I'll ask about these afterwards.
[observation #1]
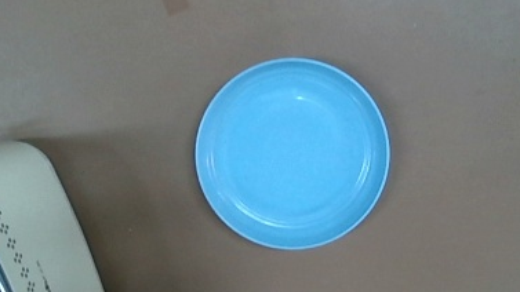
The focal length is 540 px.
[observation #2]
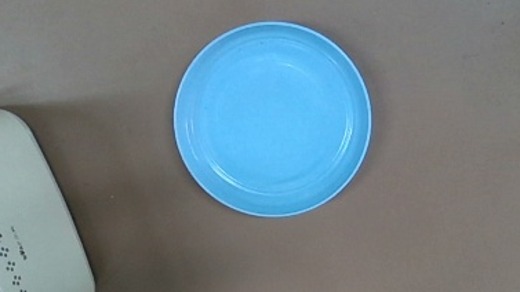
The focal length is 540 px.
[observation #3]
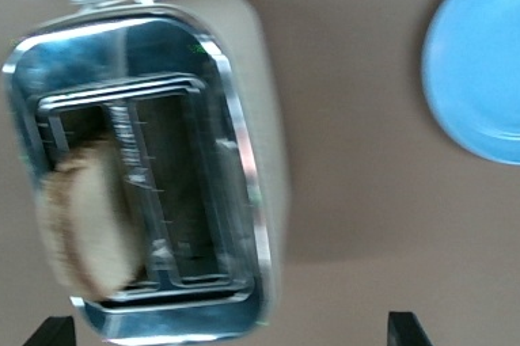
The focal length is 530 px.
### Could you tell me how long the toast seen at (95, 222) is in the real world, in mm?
96

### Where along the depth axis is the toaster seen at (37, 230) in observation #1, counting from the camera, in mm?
474

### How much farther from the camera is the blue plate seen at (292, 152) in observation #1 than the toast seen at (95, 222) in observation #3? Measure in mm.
229

